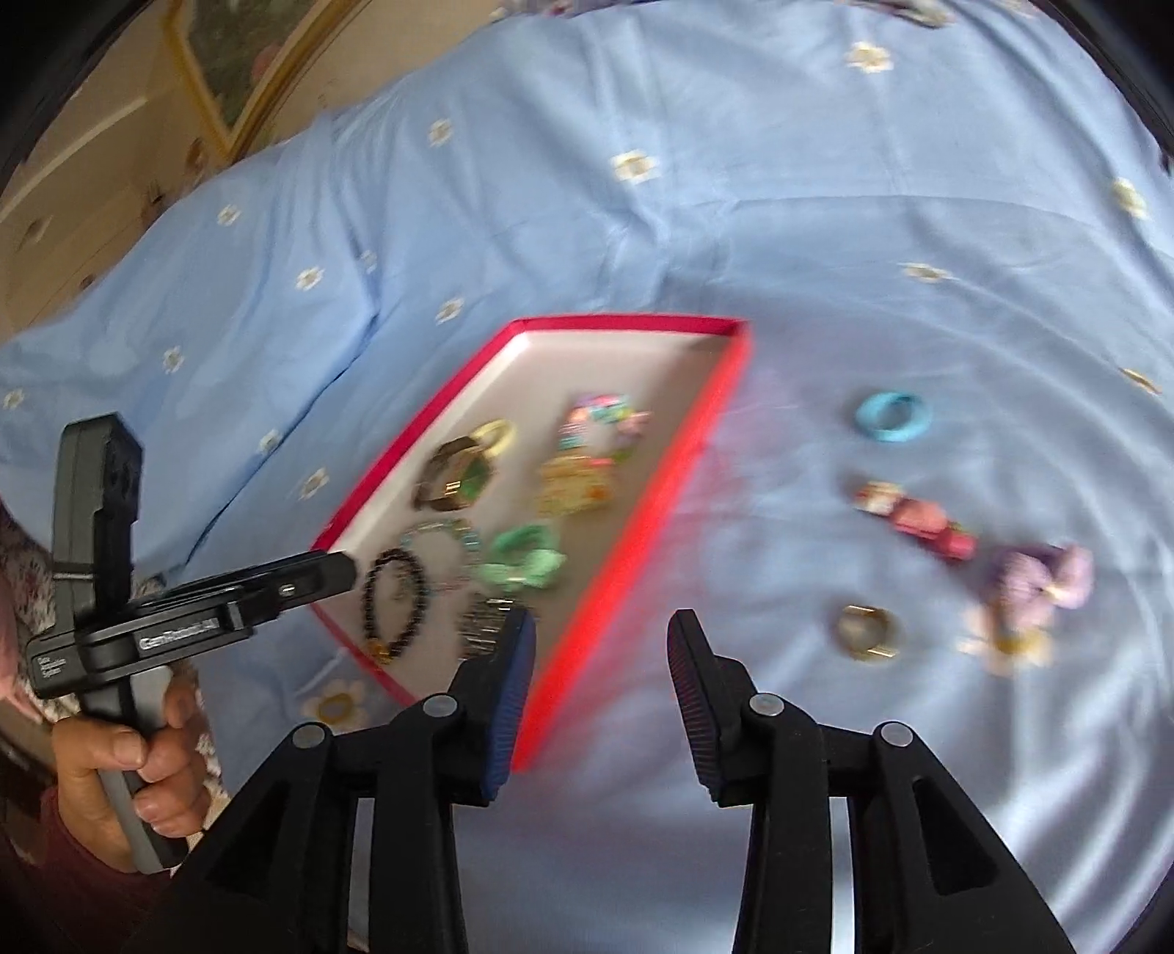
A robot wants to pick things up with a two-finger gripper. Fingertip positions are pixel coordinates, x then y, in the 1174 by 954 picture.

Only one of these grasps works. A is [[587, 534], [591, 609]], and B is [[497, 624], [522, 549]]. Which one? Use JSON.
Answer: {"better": "B", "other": "slips"}

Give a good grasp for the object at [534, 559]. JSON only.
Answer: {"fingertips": [[466, 590], [602, 567]]}

